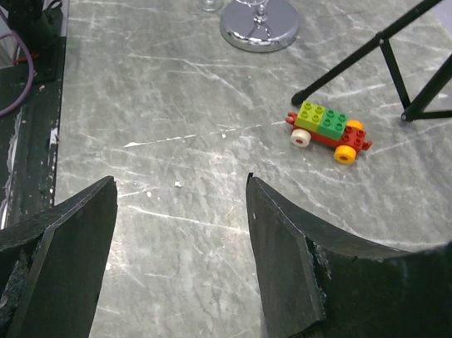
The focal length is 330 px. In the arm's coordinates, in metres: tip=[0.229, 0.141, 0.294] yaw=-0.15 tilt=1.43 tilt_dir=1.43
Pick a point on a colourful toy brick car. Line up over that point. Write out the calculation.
Colourful toy brick car: at (320, 124)
Going straight down, the gripper lands at: (196, 285)
Error right in the picture ≈ 0.169 m
Error up in the picture ≈ 0.198 m
Picture right, in the arm's axes = (cos(yaw), sin(yaw)) = (cos(-0.15), sin(-0.15)) = (0.989, -0.149)
Picture up, in the arm's axes = (-sin(yaw), cos(yaw)) = (0.149, 0.989)
Move = error right * picture right + error up * picture up = 0.169 * (0.989, -0.149) + 0.198 * (0.149, 0.989) = (0.197, 0.171) m
Goal = tip + move = (0.229, 0.141) + (0.197, 0.171) = (0.426, 0.312) m
Distance to move = sqrt(0.197^2 + 0.171^2) = 0.261 m
Lined up already (within 0.02 m)? 0.261 >= 0.02, so no
